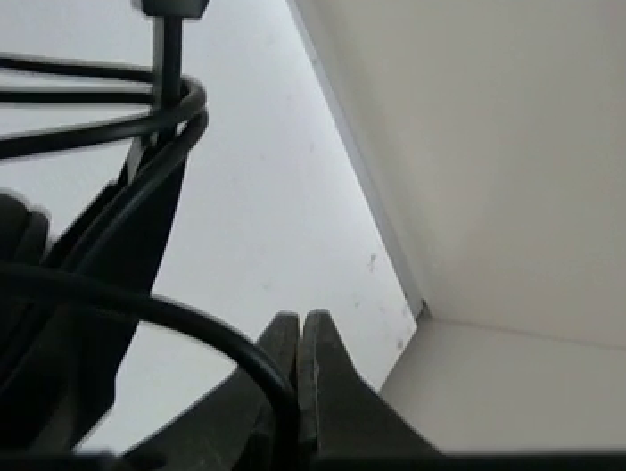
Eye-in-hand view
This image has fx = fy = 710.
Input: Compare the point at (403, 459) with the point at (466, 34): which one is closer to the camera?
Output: the point at (403, 459)
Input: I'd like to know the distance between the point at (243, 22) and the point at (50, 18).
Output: ~15 cm
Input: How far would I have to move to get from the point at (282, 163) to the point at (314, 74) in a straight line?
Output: ~8 cm
